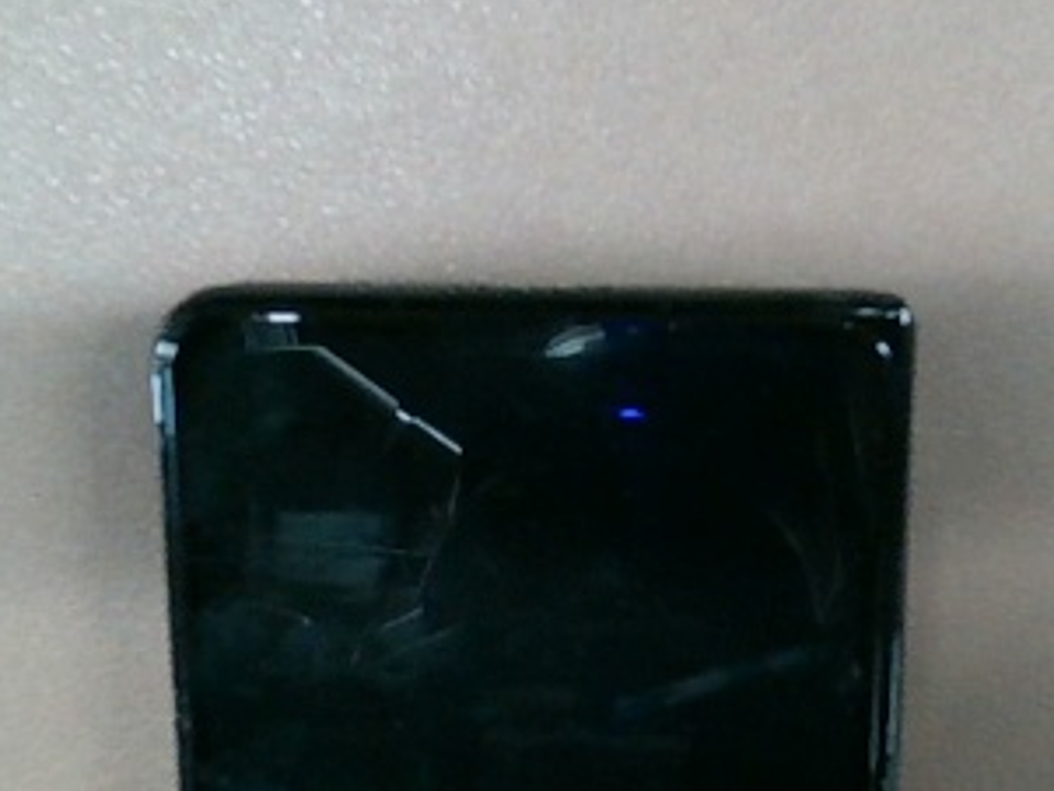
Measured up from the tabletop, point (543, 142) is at 0.0 in.
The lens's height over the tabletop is 5.5 in.
